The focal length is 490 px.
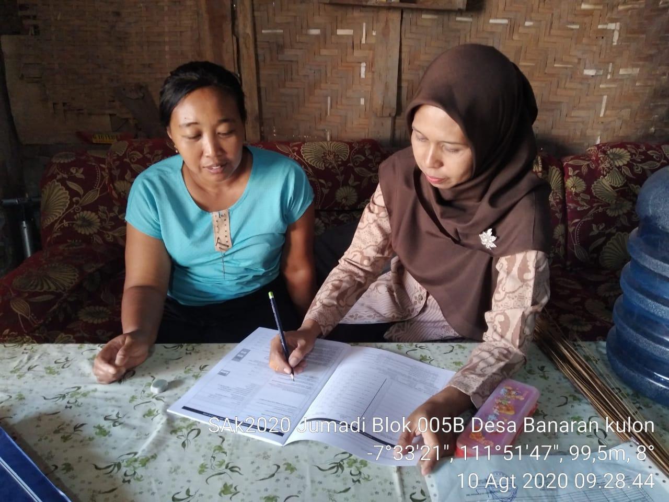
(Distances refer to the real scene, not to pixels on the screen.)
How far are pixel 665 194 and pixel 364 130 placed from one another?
1.55 meters

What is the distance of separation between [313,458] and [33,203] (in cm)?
187

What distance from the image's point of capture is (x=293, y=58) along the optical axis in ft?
6.85

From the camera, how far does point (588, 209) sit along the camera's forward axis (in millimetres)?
1985

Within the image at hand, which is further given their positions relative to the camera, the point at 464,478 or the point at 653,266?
the point at 653,266

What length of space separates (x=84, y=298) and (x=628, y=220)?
2077 mm

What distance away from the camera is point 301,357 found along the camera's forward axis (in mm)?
913

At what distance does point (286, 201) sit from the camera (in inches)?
52.6

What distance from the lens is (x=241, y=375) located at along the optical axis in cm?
89

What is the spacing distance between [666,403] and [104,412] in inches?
36.9

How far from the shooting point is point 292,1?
2.01 meters

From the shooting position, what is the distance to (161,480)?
67 cm

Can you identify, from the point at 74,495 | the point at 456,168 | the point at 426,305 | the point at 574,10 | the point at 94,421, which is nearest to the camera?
the point at 74,495

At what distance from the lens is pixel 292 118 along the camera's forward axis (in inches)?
86.2

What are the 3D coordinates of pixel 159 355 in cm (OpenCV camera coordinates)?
(-34, 20, 96)

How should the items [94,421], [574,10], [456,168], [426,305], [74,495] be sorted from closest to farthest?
[74,495], [94,421], [456,168], [426,305], [574,10]

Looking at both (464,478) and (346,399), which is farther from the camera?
(346,399)

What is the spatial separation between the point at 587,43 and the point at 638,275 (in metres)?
1.67

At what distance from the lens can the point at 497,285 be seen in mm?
1016

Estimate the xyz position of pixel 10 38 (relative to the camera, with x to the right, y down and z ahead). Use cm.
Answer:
(-134, -88, 202)

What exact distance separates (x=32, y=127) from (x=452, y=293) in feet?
6.51

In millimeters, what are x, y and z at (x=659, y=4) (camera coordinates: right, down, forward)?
(1399, -1059, 2105)

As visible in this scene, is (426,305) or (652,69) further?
(652,69)
